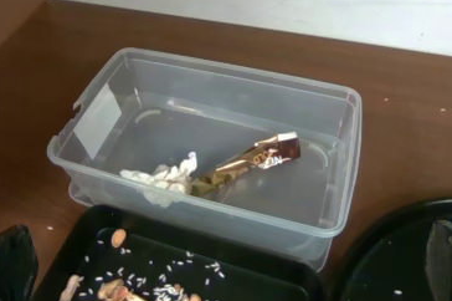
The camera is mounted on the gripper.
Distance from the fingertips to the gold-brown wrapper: 41 centimetres.
